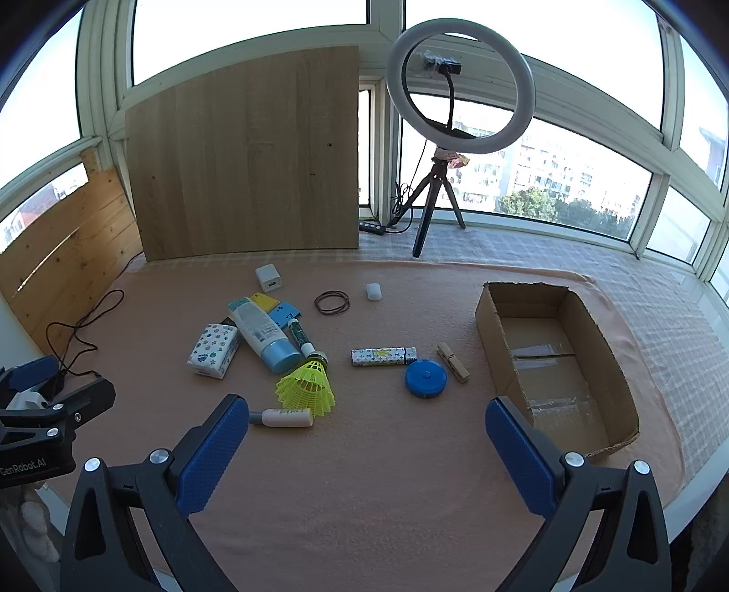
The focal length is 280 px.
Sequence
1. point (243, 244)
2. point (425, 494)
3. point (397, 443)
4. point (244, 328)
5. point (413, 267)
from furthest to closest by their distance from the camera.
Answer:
point (243, 244) → point (413, 267) → point (244, 328) → point (397, 443) → point (425, 494)

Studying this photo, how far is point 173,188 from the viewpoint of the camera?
0.462 m

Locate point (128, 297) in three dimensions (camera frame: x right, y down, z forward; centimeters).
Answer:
(-52.2, -4.0, 45.4)

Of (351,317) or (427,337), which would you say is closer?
(427,337)

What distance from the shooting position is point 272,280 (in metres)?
0.448

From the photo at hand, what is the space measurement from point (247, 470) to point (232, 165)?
516 millimetres

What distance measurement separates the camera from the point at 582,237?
2.057 feet

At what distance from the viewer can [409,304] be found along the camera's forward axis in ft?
1.408

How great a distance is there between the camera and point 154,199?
1.544 ft

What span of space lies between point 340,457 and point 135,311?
19.22 inches

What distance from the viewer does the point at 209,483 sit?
0.068 m

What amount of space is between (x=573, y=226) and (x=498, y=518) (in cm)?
81.2

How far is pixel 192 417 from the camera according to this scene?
28.5cm

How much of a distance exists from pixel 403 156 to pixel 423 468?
592mm

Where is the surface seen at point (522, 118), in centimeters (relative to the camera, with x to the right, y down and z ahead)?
(23.7, -29.9, 29.8)

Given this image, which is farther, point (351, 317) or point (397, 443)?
point (351, 317)

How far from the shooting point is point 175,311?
42.3cm

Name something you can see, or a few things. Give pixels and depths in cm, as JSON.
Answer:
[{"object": "white charger", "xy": [268, 278], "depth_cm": 44.7}, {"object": "tripod", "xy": [434, 181], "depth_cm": 48.7}, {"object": "clothespin", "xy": [453, 362], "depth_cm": 33.7}, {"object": "patterned lighter", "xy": [383, 355], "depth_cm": 34.8}, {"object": "yellow shuttlecock", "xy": [307, 383], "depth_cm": 28.1}, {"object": "tissue pack", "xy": [215, 344], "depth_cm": 33.5}]
